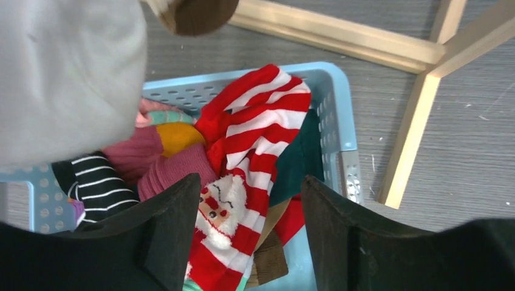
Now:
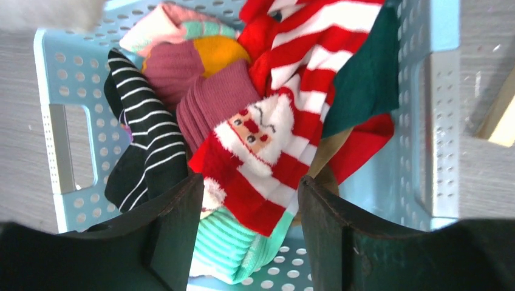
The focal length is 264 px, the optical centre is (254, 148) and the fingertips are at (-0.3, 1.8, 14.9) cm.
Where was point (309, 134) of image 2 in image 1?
[259, 207]
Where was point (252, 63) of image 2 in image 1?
[208, 147]
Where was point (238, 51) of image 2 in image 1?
[195, 135]
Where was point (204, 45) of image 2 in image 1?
[165, 130]
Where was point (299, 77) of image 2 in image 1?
[248, 160]
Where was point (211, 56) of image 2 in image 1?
[170, 138]
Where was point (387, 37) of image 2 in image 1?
[312, 129]
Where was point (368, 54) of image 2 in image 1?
[299, 141]
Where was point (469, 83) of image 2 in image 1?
[368, 162]
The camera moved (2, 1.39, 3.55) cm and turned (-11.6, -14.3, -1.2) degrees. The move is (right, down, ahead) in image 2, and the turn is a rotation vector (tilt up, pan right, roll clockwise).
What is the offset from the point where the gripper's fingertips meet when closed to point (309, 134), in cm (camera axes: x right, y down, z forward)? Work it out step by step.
Match in image 1: (259, 207)
Lens distortion: small
Corrected for the turn = (259, 207) rotated by (11.6, 14.3, 1.2) degrees = (325, 154)
Parallax in y = 154 − 134 = 20 px
Pixels from centre = 154 − 148 = 6 px
Depth = (focal length × move down − pixels from centre × move ahead) / parallax = (264 × 1.39 − 6 × 3.55) / 20 = (366.96 − 21.3) / 20 = 345.66 / 20 = 17.3 cm
Right of the camera = (x − centre x) × depth / focal length = (309 − 254) × 17.3 / 264 = 3.6 cm
Down from the camera = (y − centre y) × depth / focal length = (134 − 148) × 17.3 / 264 = -0.9 cm
From the fingertips = (right, down, depth) − fingertips = (3.6, -0.9, 17.3) − (-0.3, 1.8, 14.9) = (3.9, -2.7, 2.4) cm
Between the fingers? no
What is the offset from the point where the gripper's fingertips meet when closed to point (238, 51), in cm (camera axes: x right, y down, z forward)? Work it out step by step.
Match in image 1: (195, 135)
Lens distortion: small
Corrected for the turn = (195, 135) rotated by (11.6, 14.3, 1.2) degrees = (262, 80)
Parallax in y = 80 − 51 = 29 px
Pixels from centre = 80 − 148 = -68 px
Depth = (focal length × move down − pixels from centre × move ahead) / parallax = (264 × 1.39 − (-68) × 3.55) / 29 = (366.96 − (-241.4)) / 29 = 608.36 / 29 = 21.0 cm
Right of the camera = (x − centre x) × depth / focal length = (238 − 254) × 21.0 / 264 = -1.3 cm
Down from the camera = (y − centre y) × depth / focal length = (51 − 148) × 21.0 / 264 = -7.7 cm
From the fingertips = (right, down, depth) − fingertips = (-1.3, -7.7, 21.0) − (-0.3, 1.8, 14.9) = (-1.0, -9.5, 6.1) cm
Between the fingers? no
